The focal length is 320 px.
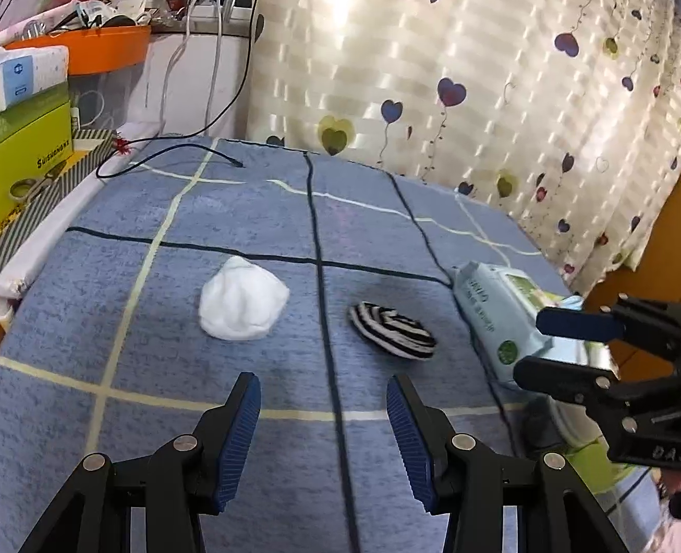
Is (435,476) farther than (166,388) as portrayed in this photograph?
No

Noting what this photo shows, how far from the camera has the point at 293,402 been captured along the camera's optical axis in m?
0.206

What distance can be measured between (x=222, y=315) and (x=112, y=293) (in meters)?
0.112

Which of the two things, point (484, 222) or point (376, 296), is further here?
point (484, 222)

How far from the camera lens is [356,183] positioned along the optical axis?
51.2 cm

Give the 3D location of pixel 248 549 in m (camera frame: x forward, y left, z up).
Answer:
(0.124, 0.048, -0.150)

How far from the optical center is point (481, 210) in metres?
0.639

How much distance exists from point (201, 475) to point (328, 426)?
0.495 ft

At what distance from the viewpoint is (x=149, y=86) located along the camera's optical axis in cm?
48.7

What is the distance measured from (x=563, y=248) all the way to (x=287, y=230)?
101.9 centimetres

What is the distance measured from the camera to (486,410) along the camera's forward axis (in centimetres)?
25.1

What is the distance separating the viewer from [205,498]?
5.6 cm

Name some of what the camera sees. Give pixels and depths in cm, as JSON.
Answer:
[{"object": "blue checked tablecloth", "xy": [156, 315], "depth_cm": 21.8}, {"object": "white sock ball", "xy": [242, 299], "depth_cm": 19.8}, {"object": "striped sock ball", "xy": [391, 329], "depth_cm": 25.6}]

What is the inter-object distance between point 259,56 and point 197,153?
193 mm

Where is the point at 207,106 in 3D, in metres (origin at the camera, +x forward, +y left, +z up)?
(0.553, 0.265, 0.356)

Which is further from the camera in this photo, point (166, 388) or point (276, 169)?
point (276, 169)

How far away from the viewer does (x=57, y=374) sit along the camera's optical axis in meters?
0.148

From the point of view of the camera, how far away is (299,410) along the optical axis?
20.3 cm
